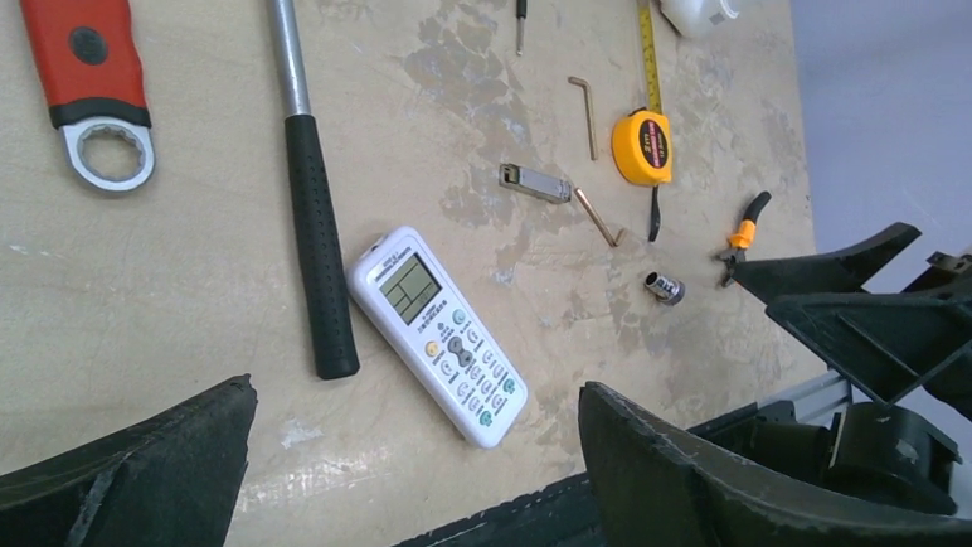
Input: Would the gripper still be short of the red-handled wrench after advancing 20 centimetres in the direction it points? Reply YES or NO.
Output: NO
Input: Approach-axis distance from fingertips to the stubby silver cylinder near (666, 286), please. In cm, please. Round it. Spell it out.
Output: Twenty-two centimetres
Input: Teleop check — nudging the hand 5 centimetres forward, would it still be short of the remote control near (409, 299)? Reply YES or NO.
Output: YES
